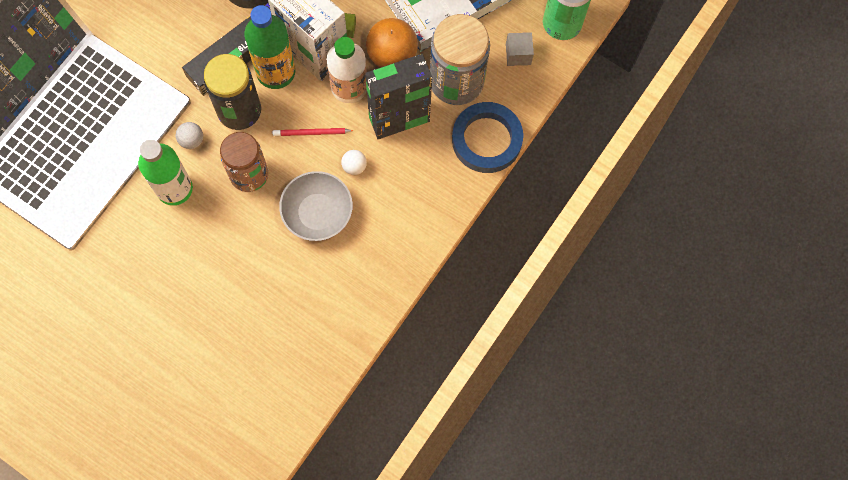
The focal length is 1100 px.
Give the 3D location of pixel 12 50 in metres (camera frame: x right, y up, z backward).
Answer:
(-0.625, 0.288, -1.666)

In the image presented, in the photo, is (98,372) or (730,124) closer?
(98,372)

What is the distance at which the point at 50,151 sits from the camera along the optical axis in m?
1.725

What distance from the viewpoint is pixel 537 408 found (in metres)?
2.348

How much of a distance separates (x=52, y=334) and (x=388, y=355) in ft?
2.860

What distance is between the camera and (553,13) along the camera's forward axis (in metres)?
1.739

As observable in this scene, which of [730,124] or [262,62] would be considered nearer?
[262,62]

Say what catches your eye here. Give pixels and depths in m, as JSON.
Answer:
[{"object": "bowl", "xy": [315, 206], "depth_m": 1.717}, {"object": "cube", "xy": [519, 49], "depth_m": 1.760}]

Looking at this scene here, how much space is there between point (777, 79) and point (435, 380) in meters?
1.073

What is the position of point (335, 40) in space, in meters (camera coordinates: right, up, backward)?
(-0.137, 0.309, -1.702)

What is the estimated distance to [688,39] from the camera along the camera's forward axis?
1295 mm

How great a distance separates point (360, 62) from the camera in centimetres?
167.1

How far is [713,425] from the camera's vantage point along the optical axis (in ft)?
7.690

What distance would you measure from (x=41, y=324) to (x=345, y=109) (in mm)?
575

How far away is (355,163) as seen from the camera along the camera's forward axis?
1.702 metres

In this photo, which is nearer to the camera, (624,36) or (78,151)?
(78,151)

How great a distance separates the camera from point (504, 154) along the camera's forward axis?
172.5cm

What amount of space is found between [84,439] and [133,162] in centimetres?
43.1
